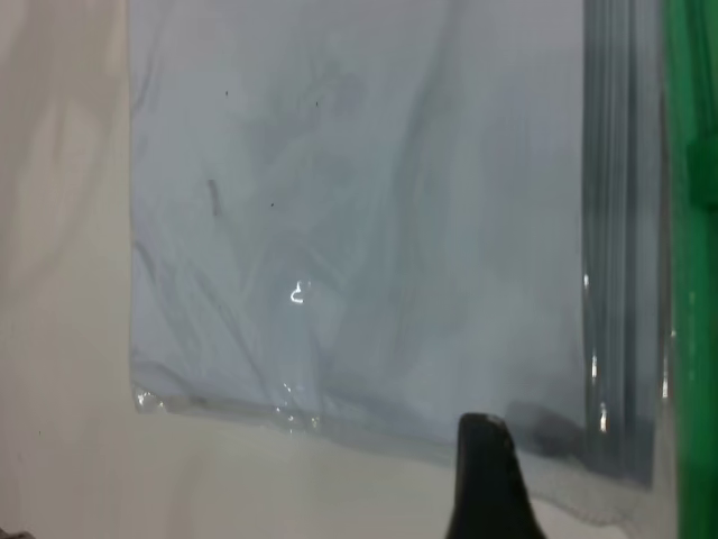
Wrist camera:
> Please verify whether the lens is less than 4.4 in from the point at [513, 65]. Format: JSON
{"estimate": false}
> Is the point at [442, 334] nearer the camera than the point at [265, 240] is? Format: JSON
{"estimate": true}
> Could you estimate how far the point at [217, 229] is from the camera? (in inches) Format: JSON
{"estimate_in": 10.1}
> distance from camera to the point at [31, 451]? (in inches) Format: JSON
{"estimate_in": 15.4}
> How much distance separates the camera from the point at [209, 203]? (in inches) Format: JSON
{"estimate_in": 10.3}
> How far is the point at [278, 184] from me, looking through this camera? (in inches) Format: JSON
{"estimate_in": 9.0}
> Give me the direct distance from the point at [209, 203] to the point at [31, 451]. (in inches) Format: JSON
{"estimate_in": 8.8}
